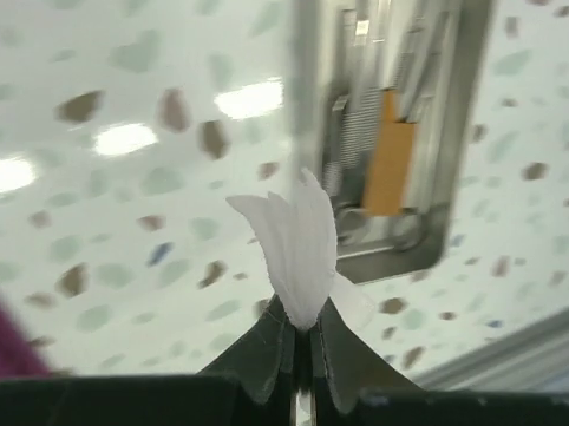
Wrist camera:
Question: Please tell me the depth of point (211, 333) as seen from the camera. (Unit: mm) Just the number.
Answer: 293

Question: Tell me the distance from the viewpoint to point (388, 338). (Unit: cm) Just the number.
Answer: 35

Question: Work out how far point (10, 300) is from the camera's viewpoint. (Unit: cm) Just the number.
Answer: 24

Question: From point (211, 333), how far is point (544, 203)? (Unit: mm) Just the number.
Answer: 256

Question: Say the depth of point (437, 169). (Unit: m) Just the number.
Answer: 0.29

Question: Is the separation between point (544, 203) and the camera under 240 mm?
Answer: No

